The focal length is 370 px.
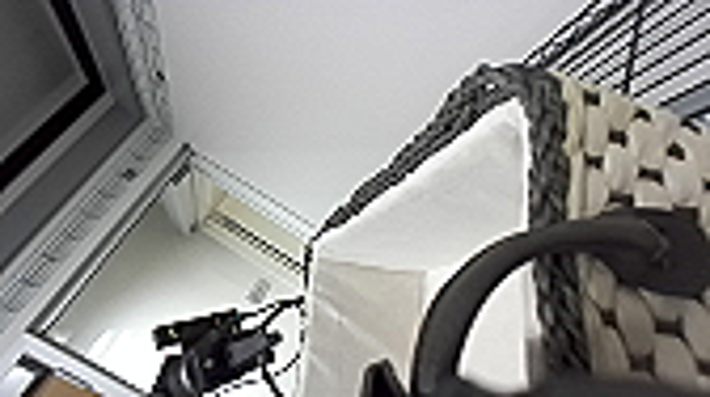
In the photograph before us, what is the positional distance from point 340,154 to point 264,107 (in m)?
0.262

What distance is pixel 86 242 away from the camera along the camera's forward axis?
4.404 ft

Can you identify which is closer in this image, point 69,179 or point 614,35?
point 614,35

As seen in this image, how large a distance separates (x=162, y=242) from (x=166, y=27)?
2099mm

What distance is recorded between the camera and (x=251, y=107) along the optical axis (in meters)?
1.123

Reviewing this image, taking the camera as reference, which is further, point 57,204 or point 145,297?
point 145,297

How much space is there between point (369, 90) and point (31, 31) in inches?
47.59

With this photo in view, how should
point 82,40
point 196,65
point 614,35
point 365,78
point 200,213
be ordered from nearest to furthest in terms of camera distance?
point 614,35 < point 365,78 < point 196,65 < point 82,40 < point 200,213

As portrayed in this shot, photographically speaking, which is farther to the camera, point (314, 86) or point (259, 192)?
point (259, 192)

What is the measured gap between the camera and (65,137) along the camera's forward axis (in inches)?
54.98

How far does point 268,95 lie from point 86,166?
874mm

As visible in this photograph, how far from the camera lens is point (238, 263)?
286.4cm

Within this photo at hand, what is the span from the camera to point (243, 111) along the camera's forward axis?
1164 millimetres

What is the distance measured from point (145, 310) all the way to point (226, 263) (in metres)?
0.622

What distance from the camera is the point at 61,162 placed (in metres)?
1.375

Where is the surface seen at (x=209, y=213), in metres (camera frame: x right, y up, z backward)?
(-1.001, -0.086, -2.723)

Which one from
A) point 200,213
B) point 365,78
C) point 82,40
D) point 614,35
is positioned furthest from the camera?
point 200,213

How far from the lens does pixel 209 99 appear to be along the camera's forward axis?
119.5cm

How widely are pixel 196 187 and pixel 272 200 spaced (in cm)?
70.3

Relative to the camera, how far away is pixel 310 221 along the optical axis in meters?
1.665

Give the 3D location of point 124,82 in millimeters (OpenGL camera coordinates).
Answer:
(-766, 416, -1278)

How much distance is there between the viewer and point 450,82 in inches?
27.94

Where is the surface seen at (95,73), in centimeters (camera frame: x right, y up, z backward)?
(-100.8, 51.6, -148.1)
